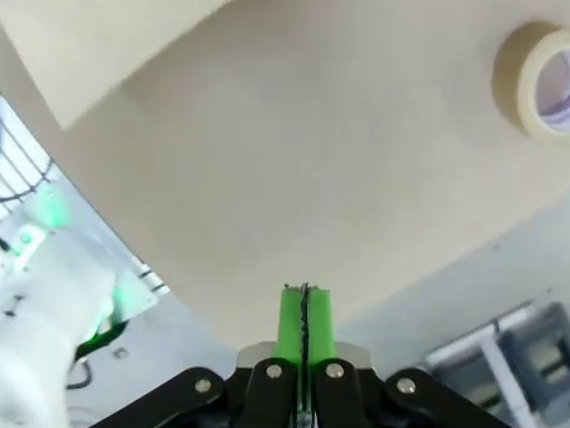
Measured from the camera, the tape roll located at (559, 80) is 15.3 inches away.
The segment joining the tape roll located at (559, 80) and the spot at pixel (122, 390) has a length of 74.1 inches.
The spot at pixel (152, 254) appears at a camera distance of 18.3 inches.
